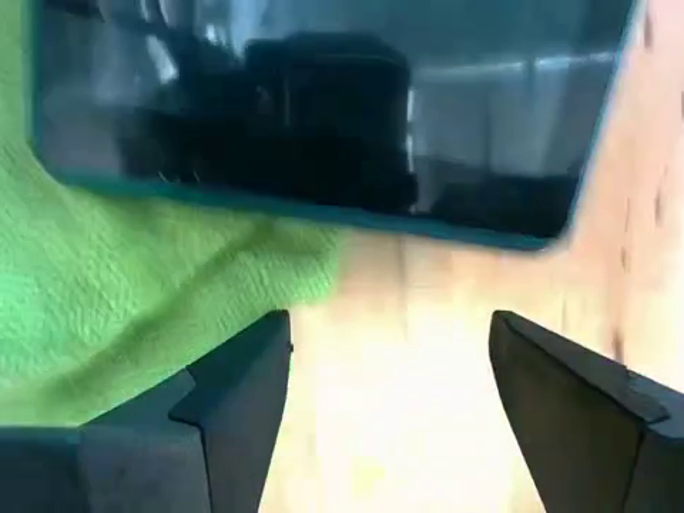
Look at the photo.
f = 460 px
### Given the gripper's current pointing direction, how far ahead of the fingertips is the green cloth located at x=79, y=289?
0.4 inches

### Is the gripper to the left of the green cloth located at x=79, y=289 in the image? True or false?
False

